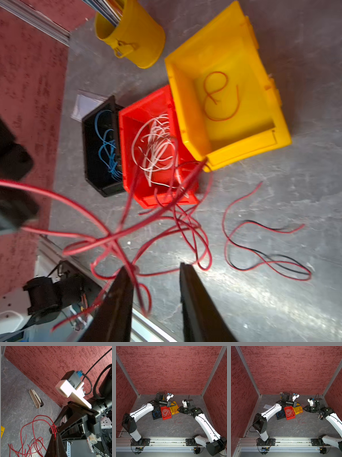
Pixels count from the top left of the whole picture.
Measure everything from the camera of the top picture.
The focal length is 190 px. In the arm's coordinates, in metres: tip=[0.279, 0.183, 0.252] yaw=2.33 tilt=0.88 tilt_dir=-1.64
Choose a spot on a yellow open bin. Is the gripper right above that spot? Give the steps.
Yellow open bin: pixel (247, 141)
Going straight down, the gripper lands at: (260, 224)
Gap right in the picture ≈ 0.001 m
Gap up in the picture ≈ 0.105 m
Picture right, in the arm's axes = (cos(yaw), sin(yaw)) = (cos(2.33), sin(2.33)) = (-0.688, 0.725)
Picture up, in the arm's axes = (-sin(yaw), cos(yaw)) = (-0.725, -0.688)
Move = gap right × picture right + gap up × picture up = 0.001 × (-0.688, 0.725) + 0.105 × (-0.725, -0.688) = (-0.077, -0.072) m
Target = tip + move = (0.279, 0.183) + (-0.077, -0.072) = (0.202, 0.111) m
Distance to move = √((-0.077)² + (-0.072)²) = 0.105 m
Lined up (within 0.02 m)? 0.105 ≥ 0.02, so no
